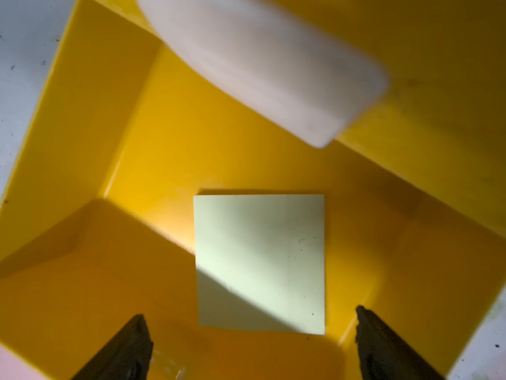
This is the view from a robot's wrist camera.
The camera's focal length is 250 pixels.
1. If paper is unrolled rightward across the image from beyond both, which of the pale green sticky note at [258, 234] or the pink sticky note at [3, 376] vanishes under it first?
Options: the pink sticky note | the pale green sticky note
the pink sticky note
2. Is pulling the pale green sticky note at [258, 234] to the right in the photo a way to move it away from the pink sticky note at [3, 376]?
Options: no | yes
yes
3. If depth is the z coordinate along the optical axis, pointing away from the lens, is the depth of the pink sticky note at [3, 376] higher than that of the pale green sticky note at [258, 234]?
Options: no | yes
yes
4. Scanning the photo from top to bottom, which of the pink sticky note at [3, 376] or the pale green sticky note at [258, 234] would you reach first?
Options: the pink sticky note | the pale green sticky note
the pale green sticky note
